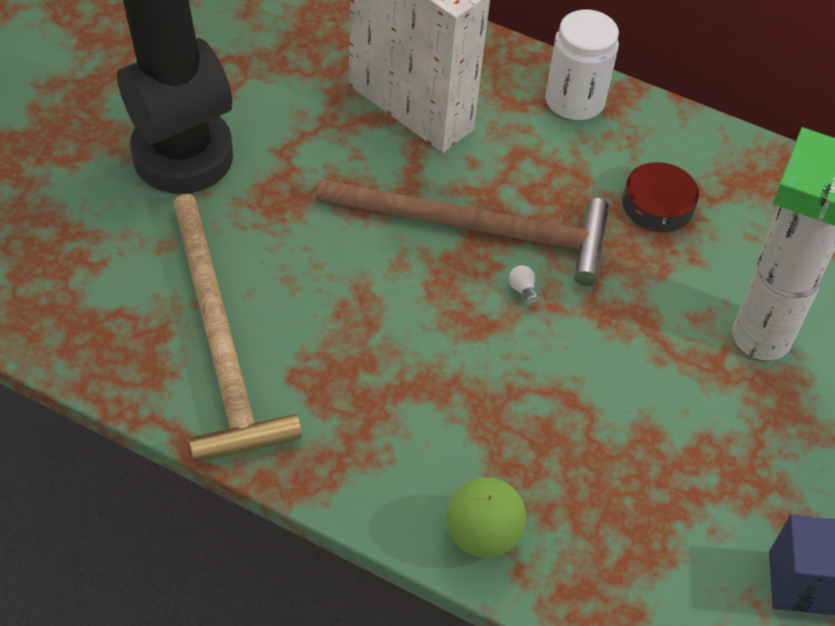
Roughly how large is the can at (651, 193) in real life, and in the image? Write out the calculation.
Real size ≈ 8.4 cm
Endpoints: (625, 185), (695, 208)
Apparent size = √((695 − 625)² + (208 − 185)²) = 74 px
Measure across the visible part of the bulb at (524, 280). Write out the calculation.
Real size ≈ 3.6 cm
Endpoints: (513, 269), (535, 292)
Apparent size = √((535 − 513)² + (292 − 269)²) = 32 px
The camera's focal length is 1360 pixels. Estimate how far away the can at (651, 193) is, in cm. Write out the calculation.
Distance = focal length × real size ÷ apparent size = 1360 × 8.4 ÷ 74 = 154.4 cm
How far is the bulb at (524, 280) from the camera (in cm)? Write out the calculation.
Distance = focal length × real size ÷ apparent size = 1360 × 3.6 ÷ 32 = 153.0 cm
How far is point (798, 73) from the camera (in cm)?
178.8
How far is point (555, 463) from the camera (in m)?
1.386
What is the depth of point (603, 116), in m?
1.683
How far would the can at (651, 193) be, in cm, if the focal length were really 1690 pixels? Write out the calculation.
Distance = focal length × real size ÷ apparent size = 1690 × 8.4 ÷ 74 = 191.8 cm
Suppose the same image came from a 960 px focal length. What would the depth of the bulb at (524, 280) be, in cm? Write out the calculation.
Distance = focal length × real size ÷ apparent size = 960 × 3.6 ÷ 32 = 108.0 cm
